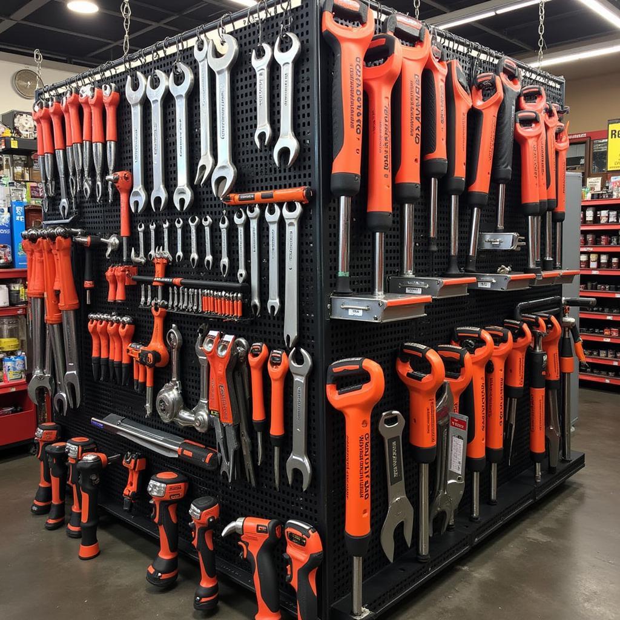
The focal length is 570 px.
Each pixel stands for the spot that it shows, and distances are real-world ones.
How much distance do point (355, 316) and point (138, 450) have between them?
1.57 m

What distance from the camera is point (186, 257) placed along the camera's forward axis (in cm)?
250

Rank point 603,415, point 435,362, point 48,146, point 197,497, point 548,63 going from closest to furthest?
point 435,362, point 197,497, point 48,146, point 603,415, point 548,63

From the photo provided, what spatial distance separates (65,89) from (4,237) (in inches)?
52.5

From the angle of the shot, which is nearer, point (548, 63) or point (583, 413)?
point (583, 413)

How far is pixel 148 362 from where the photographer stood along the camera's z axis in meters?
2.57

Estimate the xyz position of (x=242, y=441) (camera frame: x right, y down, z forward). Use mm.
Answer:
(-264, 513, 2234)

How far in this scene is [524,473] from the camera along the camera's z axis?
324cm

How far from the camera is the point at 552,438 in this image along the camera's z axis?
127 inches

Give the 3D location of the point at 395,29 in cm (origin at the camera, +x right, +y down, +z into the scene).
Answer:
(31, -102, 207)

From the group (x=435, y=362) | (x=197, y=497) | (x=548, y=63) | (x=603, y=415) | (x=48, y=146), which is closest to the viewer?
(x=435, y=362)

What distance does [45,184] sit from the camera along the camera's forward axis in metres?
3.22

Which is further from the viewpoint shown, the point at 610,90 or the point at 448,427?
the point at 610,90

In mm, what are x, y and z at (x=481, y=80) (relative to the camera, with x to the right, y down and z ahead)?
(745, -1001, 2488)

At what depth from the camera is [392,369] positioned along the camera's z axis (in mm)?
2279

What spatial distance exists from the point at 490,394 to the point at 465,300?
0.46 m

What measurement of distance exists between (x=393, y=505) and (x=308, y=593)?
473 mm

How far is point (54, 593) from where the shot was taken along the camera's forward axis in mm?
2354

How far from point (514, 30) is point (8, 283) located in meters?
6.57

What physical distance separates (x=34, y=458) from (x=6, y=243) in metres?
1.50

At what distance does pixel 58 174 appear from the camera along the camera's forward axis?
3.19m

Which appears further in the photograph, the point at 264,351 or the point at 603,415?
the point at 603,415

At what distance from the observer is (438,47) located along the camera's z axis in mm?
2285
